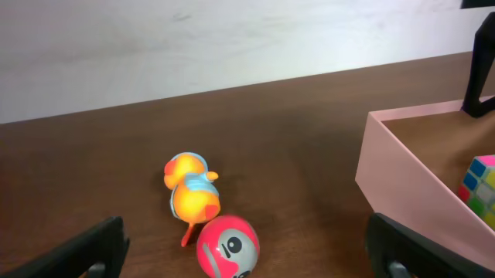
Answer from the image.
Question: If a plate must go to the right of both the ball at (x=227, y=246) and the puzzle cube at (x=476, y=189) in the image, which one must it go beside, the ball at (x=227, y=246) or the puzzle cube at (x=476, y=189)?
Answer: The puzzle cube.

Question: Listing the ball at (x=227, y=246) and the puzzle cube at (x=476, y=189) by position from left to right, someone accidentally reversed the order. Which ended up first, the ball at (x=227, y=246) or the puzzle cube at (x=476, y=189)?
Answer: The puzzle cube.

